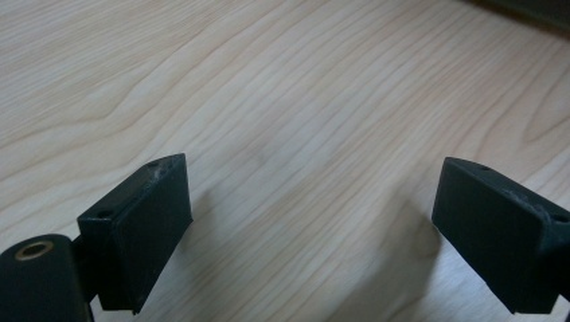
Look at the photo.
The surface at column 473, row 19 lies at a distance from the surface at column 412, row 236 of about 0.117 m.
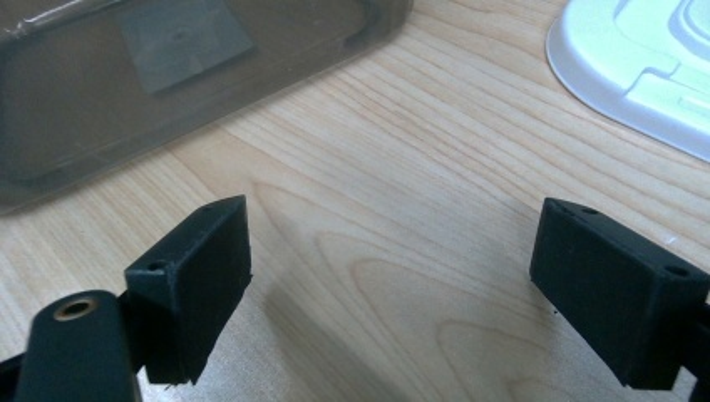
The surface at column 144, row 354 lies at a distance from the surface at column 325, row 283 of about 0.053 m.
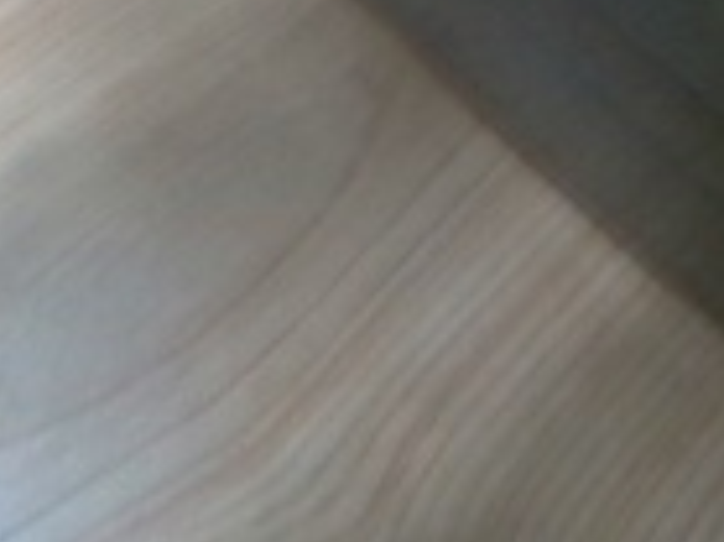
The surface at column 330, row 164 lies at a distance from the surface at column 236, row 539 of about 0.055 m.
